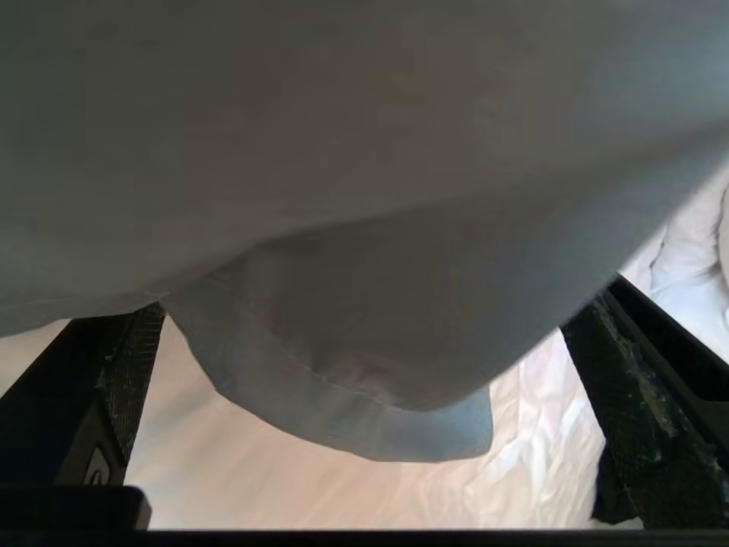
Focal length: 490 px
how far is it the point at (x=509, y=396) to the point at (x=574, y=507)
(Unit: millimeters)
600 millimetres
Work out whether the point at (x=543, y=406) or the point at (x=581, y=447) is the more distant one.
The point at (x=581, y=447)
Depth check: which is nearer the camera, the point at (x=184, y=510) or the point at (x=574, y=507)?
The point at (x=184, y=510)
